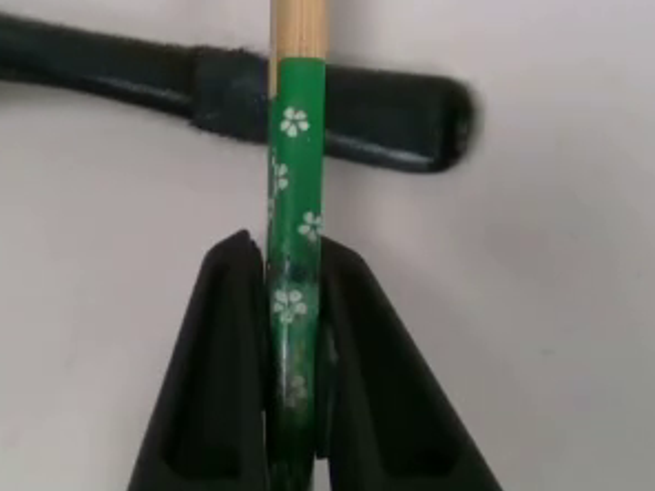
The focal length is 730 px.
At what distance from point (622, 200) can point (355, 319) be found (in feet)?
0.231

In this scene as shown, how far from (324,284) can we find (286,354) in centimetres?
1.3

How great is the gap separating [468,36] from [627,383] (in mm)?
74

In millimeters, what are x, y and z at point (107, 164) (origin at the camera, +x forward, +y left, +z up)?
(130, 40, 15)

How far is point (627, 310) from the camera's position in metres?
0.149

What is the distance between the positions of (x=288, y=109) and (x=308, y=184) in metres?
0.012

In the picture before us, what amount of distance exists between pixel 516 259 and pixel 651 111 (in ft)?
0.131

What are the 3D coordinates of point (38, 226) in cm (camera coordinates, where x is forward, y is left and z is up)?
(12.8, 5.3, 0.3)

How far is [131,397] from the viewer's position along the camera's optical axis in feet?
0.427

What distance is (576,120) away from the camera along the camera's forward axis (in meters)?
0.149

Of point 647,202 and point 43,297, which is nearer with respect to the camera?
point 43,297

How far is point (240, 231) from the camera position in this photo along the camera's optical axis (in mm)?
133

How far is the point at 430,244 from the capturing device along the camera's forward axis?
0.465 ft

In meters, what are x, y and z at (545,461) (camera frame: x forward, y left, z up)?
(0.145, -0.042, -0.042)

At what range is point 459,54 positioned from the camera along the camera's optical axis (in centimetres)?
14.5

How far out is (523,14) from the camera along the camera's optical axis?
0.484ft

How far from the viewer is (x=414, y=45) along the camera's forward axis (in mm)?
143

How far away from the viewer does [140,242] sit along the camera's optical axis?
0.131 m

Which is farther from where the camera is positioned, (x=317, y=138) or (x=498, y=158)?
(x=498, y=158)

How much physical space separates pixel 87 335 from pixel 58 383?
0.010 meters
